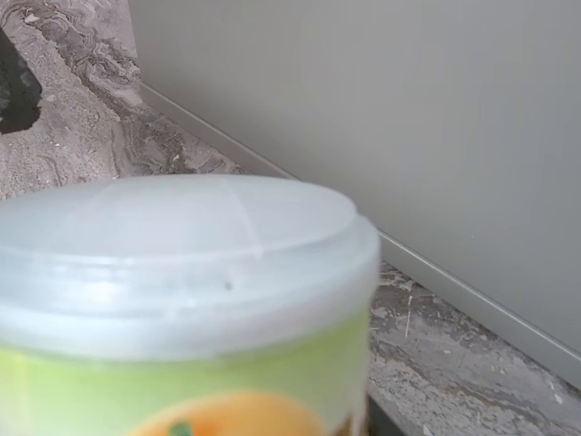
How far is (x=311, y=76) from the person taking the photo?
24.5 centimetres

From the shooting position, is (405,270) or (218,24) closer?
(218,24)

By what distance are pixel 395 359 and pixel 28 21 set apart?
0.52 m

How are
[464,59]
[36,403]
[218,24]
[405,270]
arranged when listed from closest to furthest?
[36,403], [464,59], [218,24], [405,270]

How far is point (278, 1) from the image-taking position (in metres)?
0.23

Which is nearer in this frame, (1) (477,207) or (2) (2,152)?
(1) (477,207)

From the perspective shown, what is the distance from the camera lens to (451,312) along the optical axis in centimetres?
28.8

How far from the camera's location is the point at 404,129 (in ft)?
0.76

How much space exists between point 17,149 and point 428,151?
1.044ft

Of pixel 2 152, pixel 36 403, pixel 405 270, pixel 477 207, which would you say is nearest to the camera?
pixel 36 403

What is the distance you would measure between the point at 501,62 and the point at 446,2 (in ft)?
0.10

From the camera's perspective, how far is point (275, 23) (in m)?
0.23

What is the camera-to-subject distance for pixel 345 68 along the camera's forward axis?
0.23 metres

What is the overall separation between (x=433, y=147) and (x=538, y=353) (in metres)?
0.12

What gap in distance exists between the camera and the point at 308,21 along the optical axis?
22.4cm

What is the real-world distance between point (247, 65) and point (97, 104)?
0.604ft

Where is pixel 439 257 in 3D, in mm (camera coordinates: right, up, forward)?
(78, -19, 274)

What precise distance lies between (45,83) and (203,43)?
0.708 feet

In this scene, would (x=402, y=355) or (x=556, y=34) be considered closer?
(x=556, y=34)

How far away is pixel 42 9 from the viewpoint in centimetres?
46.7

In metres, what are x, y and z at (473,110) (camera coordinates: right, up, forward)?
(0.075, 0.045, 0.207)

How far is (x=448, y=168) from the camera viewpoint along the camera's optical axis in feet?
0.76

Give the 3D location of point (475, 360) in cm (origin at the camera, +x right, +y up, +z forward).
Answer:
(9.3, -6.9, 27.3)
